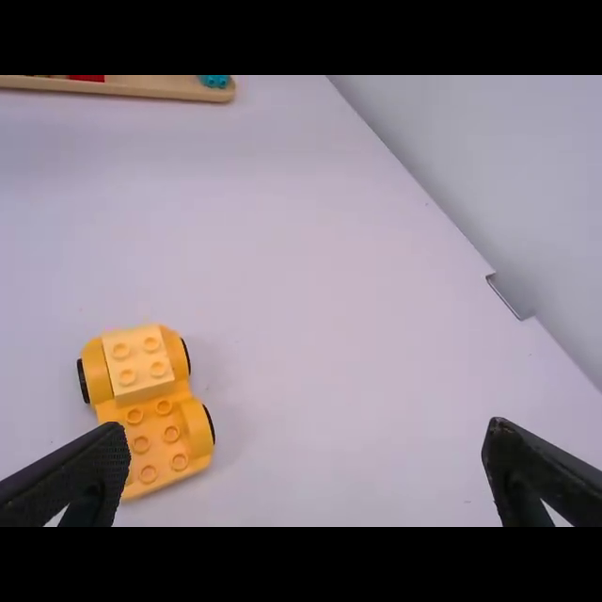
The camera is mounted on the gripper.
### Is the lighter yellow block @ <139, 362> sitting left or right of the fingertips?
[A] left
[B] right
A

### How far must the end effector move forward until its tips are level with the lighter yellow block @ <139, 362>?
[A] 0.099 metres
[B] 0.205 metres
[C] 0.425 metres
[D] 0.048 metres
A

